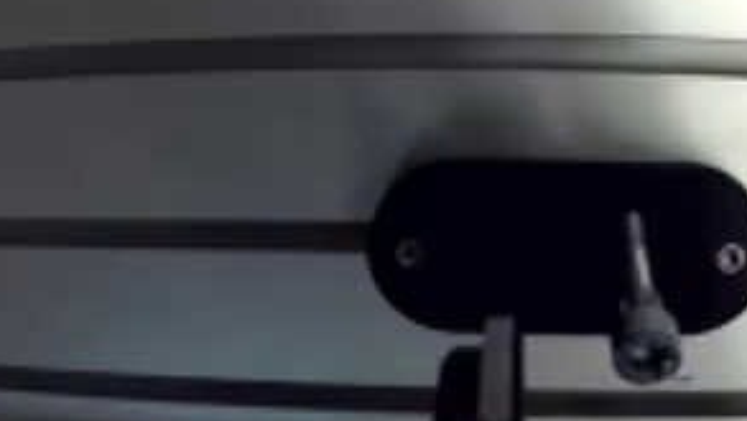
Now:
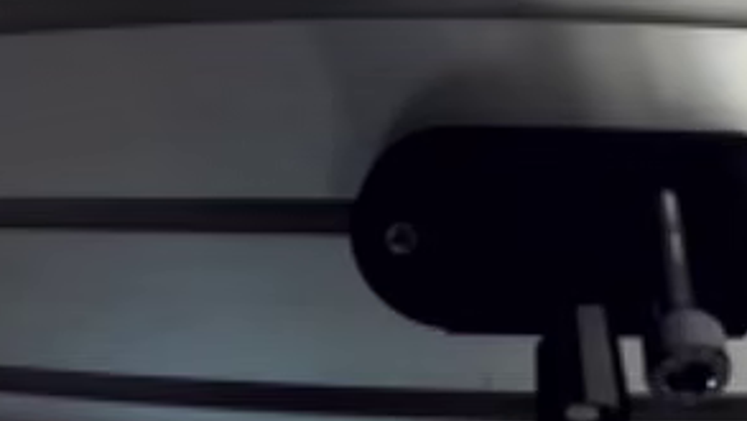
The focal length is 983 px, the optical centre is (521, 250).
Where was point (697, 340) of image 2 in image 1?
[658, 332]
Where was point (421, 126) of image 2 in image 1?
[428, 159]
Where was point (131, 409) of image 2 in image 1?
[169, 408]
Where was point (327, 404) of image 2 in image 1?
[344, 402]
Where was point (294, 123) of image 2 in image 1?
[320, 156]
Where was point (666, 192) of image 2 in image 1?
[633, 214]
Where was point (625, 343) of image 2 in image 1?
[602, 344]
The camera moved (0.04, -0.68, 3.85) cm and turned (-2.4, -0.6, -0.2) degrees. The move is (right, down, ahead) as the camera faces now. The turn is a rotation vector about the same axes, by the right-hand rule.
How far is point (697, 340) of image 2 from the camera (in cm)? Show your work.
Match in image 1: (658, 332)
Lens distortion: small
Without the rotation = (658, 332) rotated by (2.4, 0.6, 0.2) degrees = (668, 291)
Parallax in y = 291 - 340 = -49 px
Pixels from centre = 291 - 250 = 41 px
Depth = (focal length × move down - pixels from centre × move ahead) / parallax = (983 × (-0.68) - 41 × 3.85) / (-49) = (-668.44 - 157.85) / (-49) = -826.29 / (-49) = 16.9 cm
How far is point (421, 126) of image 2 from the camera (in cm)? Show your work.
Match in image 1: (428, 159)
Lens distortion: small
Without the rotation = (428, 159) rotated by (2.4, 0.6, 0.2) degrees = (438, 117)
Parallax in x = 438 - 421 = 17 px
Pixels from centre = 438 - 521 = -83 px
Depth = (focal length × move right - pixels from centre × move ahead) / parallax = (983 × 0.04 - (-83) × 3.85) / 17 = (39.32 - (-319.55)) / 17 = 358.87 / 17 = 21.1 cm
